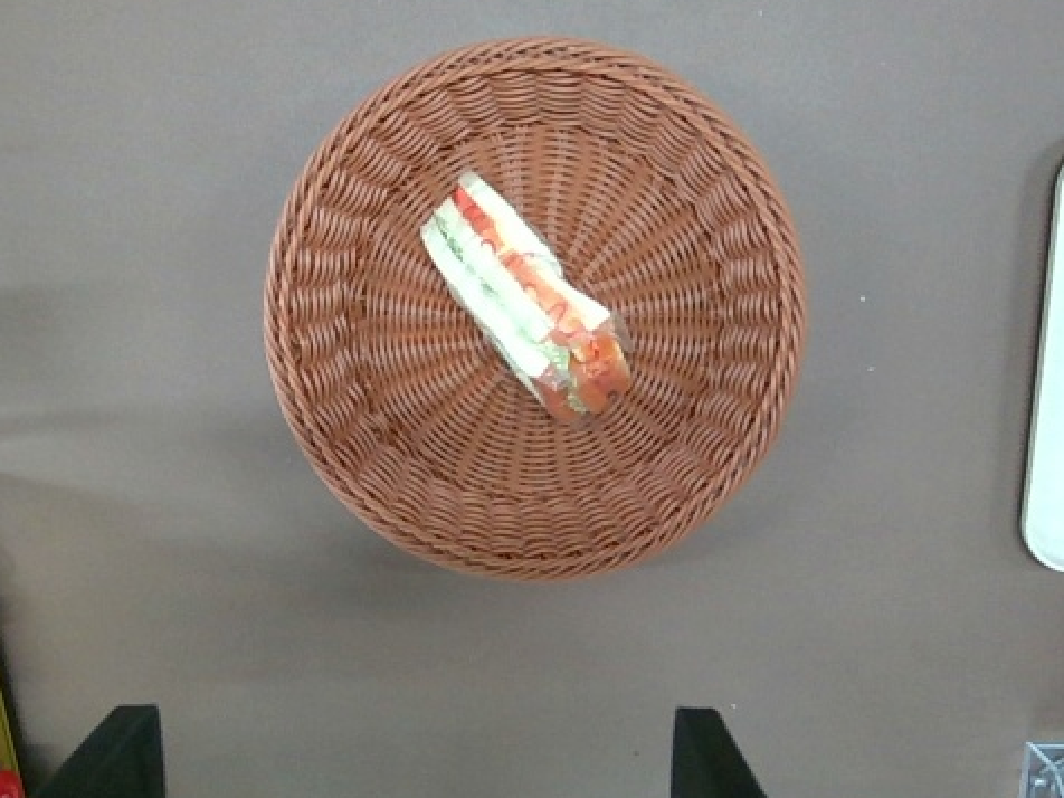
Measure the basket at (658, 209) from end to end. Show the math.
True size ≈ 28.9 cm
Endpoints: (535, 39), (535, 577)
Size in the image = 577 − 39 = 538 px
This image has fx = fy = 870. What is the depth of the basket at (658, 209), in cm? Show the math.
Depth = focal length × true size ÷ size in the image = 870 × 28.9 ÷ 538 = 46.7 cm
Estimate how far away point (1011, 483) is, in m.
0.535
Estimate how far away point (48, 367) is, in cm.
54.5
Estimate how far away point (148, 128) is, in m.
0.509
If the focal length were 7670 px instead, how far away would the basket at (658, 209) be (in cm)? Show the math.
Depth = focal length × true size ÷ size in the image = 7670 × 28.9 ÷ 538 = 412.0 cm
